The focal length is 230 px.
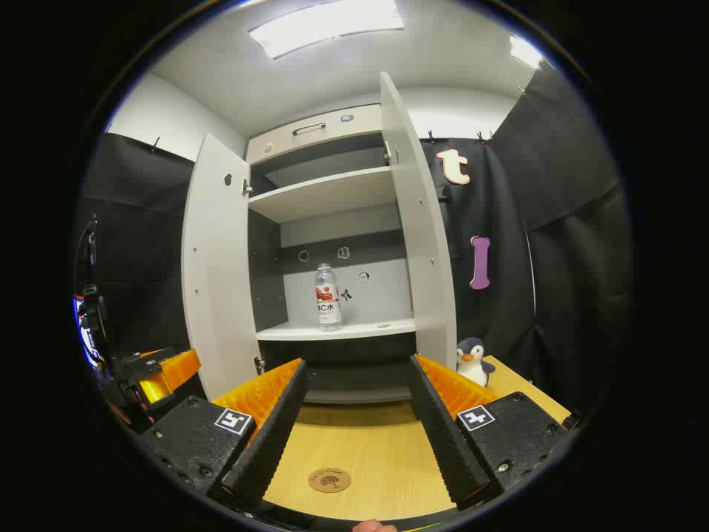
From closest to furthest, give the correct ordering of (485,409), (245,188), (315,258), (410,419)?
(485,409) < (410,419) < (245,188) < (315,258)

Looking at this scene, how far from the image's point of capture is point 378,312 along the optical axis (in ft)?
2.78

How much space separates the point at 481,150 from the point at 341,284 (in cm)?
127.7

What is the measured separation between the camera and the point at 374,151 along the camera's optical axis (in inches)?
28.16

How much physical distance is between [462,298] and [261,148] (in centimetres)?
118.9

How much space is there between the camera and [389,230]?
0.86 metres

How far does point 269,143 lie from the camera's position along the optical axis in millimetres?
642

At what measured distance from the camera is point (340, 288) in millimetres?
884

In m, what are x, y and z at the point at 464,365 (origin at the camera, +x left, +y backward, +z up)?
(-0.340, -0.550, -0.333)

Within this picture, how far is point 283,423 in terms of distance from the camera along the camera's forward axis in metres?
0.08

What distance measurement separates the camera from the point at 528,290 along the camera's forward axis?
938mm

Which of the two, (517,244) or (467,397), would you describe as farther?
(517,244)

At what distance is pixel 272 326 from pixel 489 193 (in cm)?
130.7

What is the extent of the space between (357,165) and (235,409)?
0.92 meters

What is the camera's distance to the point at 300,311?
91.8cm

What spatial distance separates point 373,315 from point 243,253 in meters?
0.54

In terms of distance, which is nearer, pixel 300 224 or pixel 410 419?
pixel 410 419

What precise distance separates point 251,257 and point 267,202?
0.22 meters

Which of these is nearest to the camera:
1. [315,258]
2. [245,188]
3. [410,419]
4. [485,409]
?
[485,409]

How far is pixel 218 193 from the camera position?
0.49 m

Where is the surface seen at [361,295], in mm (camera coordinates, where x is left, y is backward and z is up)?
(-27, -866, -128)

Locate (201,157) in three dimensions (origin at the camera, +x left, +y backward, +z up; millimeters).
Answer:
(394, -392, 339)
